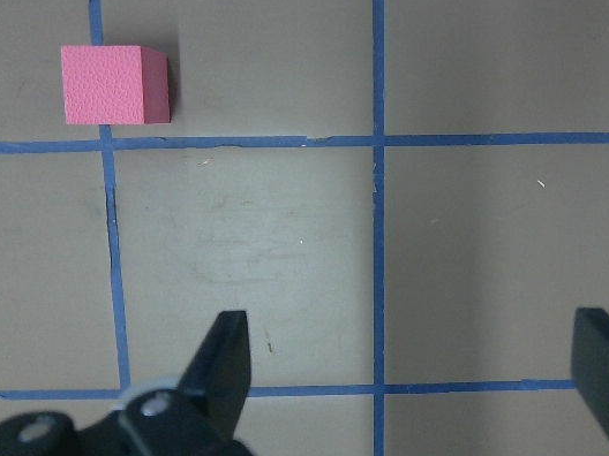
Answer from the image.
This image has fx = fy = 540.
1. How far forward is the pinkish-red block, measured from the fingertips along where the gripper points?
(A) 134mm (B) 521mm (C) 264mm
(C)
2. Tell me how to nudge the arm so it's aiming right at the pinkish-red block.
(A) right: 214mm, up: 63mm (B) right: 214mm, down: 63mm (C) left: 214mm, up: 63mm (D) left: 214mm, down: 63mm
(C)
